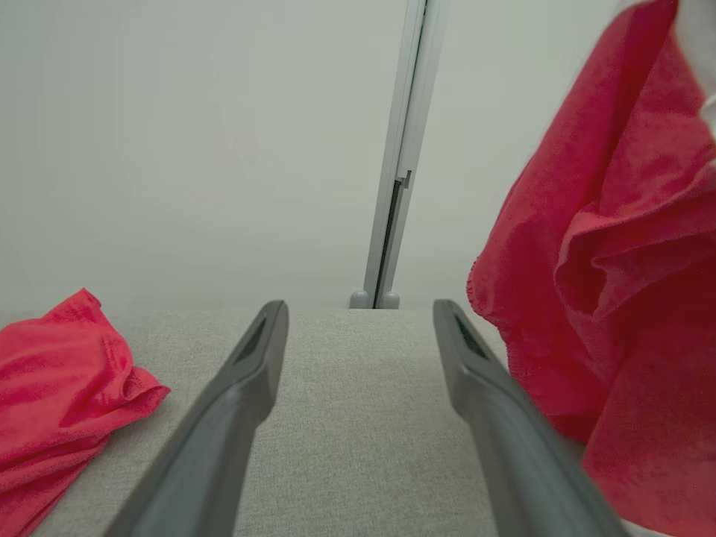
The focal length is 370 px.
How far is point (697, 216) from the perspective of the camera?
0.395 ft

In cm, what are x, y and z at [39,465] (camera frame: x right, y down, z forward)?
(-16.3, 10.1, 17.9)

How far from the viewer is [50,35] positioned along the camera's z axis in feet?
1.70

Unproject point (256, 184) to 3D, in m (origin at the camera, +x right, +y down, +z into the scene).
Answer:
(-0.179, -0.147, 0.658)

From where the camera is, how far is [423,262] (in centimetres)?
78.8

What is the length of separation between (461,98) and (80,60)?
1.978ft

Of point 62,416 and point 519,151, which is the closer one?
point 62,416

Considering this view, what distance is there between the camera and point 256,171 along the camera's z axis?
64.9 centimetres

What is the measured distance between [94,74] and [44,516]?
1.970 feet

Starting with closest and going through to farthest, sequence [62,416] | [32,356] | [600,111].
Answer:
[600,111], [62,416], [32,356]

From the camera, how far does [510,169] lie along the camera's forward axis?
0.73 metres

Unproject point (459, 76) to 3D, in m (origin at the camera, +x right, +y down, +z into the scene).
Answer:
(0.179, -0.338, 0.651)

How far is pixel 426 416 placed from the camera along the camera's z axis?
0.915ft

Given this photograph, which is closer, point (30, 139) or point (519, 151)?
point (30, 139)

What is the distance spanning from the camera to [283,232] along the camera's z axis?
2.307 ft

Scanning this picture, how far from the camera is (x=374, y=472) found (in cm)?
22.9

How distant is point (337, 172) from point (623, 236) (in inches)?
22.74

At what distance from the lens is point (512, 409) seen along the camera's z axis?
6.8 centimetres

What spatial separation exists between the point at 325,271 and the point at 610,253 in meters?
0.63

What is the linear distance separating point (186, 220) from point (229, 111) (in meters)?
0.20

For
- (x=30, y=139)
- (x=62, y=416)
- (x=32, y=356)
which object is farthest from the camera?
(x=30, y=139)

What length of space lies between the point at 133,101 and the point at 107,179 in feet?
0.44

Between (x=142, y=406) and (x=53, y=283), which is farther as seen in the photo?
(x=53, y=283)
